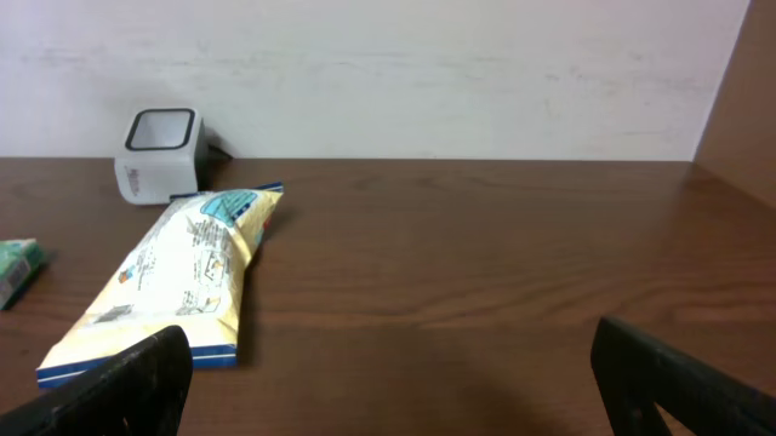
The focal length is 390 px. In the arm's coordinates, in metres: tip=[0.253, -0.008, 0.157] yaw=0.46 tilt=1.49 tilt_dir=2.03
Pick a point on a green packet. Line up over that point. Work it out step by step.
Green packet: at (20, 252)
Going straight down, the gripper lands: below the image
Gap right in the image ≈ -0.321 m
Gap up in the image ≈ 0.218 m
Image right, in the arm's axes = (cos(yaw), sin(yaw)) = (cos(0.46), sin(0.46)) = (0.896, 0.444)
Image up, in the arm's axes = (-sin(yaw), cos(yaw)) = (-0.444, 0.896)
Move = gap right × image right + gap up × image up = -0.321 × (0.896, 0.444) + 0.218 × (-0.444, 0.896) = (-0.384, 0.053) m
New position = tip + move = (0.253, -0.008) + (-0.384, 0.053) = (-0.131, 0.045) m
Length of the move = √((-0.384)² + 0.053²) = 0.388 m
Lined up already (within 0.02 m)? 0.388 ≥ 0.02, so no
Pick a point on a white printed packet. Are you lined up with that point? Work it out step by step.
White printed packet: at (173, 286)
Going straight down, the gripper lands: below the image
Gap right in the image ≈ -0.161 m
Gap up in the image ≈ 0.171 m
Image right, in the arm's axes = (cos(yaw), sin(yaw)) = (cos(0.46), sin(0.46)) = (0.896, 0.444)
Image up, in the arm's axes = (-sin(yaw), cos(yaw)) = (-0.444, 0.896)
Move = gap right × image right + gap up × image up = -0.161 × (0.896, 0.444) + 0.171 × (-0.444, 0.896) = (-0.220, 0.082) m
New position = tip + move = (0.253, -0.008) + (-0.220, 0.082) = (0.033, 0.074) m
Length of the move = √((-0.220)² + 0.082²) = 0.235 m
Lined up (within 0.02 m)? 0.235 ≥ 0.02, so no
